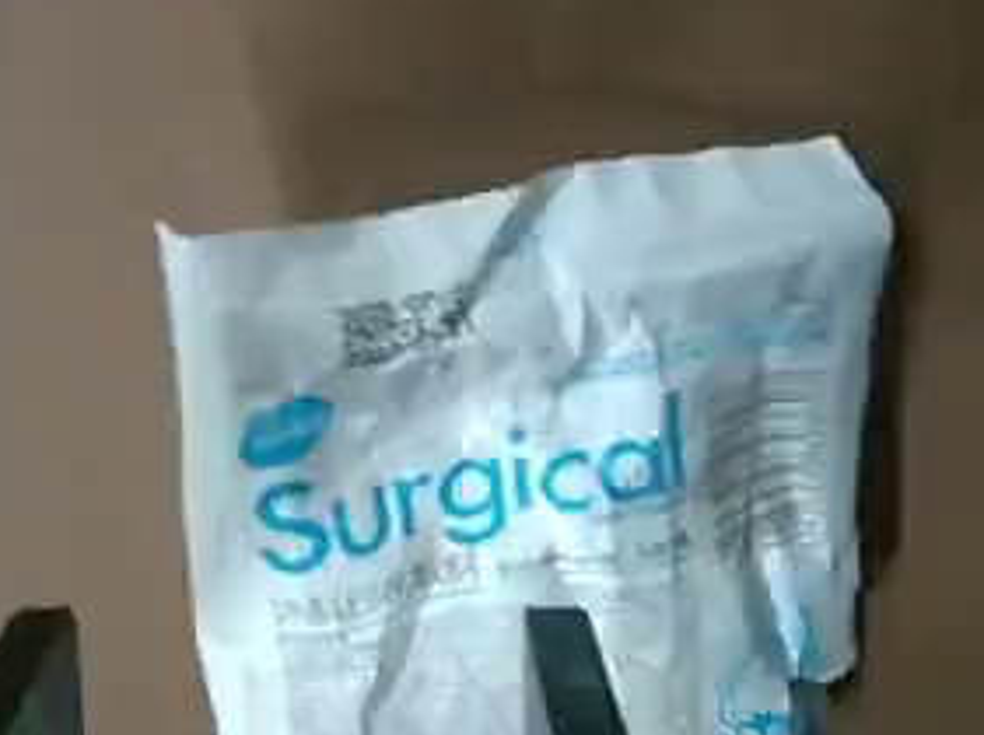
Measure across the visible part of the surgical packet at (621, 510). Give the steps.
Real size ≈ 8.7 cm
Edges: (186, 561), (860, 483)
Apparent size = √((860 - 186)² + (561 - 483)²) = 678 px
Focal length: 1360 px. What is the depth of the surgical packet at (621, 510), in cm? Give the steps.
Distance from the camera = focal length × real size / apparent size = 1360 × 8.7 / 678 = 17.5 cm
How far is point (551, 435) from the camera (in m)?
0.162
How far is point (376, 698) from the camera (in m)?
0.169
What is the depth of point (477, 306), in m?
0.155
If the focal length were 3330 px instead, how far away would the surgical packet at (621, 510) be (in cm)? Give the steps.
Distance from the camera = focal length × real size / apparent size = 3330 × 8.7 / 678 = 42.7 cm
